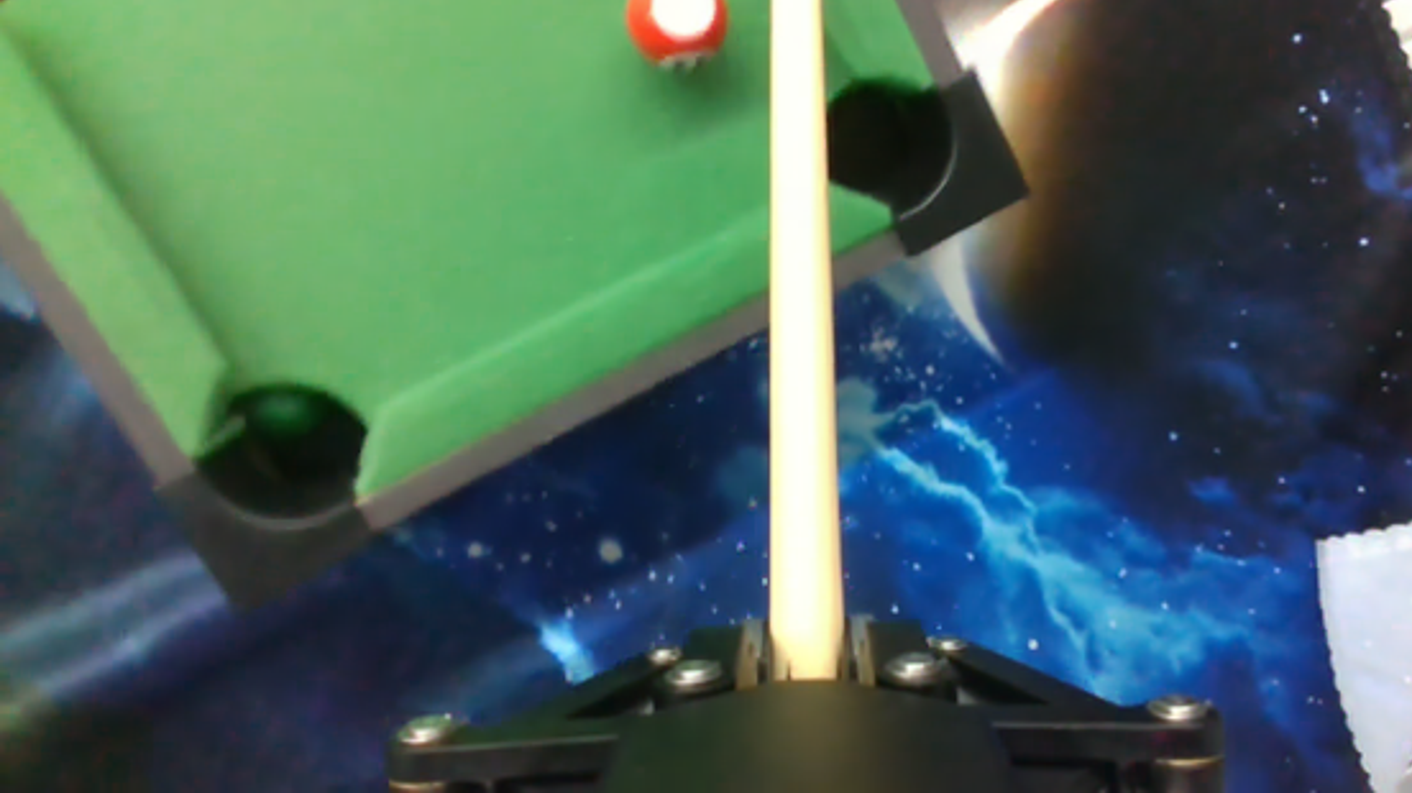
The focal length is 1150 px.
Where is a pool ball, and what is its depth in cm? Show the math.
Location: (681, 14)
Opposite edges: (625, 14), (727, 14)
Size in the image = 727 - 625 = 102 px
Real size ≈ 2.4 cm
Distance from the camera = focal length · real size / size in the image = 1150 · 2.4 / 102 = 27.1 cm
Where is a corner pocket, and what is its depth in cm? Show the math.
Location: (881, 136)
Opposite edges: (890, 80), (890, 211)
Size in the image = 211 - 80 = 131 px
Real size ≈ 3.5 cm
Distance from the camera = focal length · real size / size in the image = 1150 · 3.5 / 131 = 30.7 cm
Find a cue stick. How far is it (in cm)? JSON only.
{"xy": [804, 280], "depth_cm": 18.7}
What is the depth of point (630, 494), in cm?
37.4
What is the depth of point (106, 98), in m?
0.28
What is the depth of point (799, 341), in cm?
18.2
